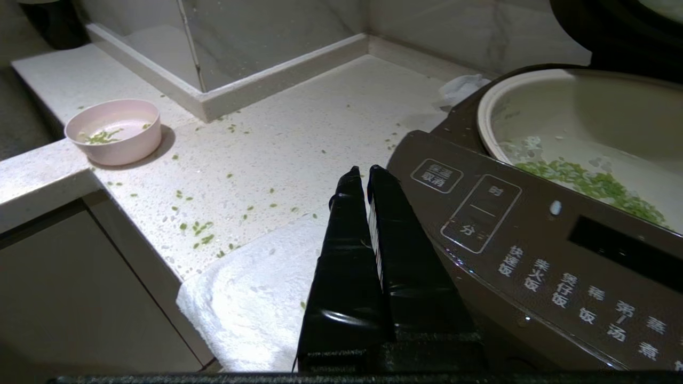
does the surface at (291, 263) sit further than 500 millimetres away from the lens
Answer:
no
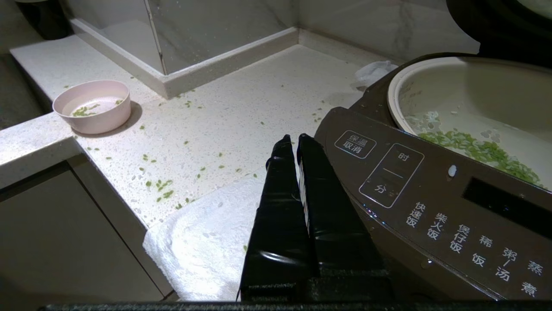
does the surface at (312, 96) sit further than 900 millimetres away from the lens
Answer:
no
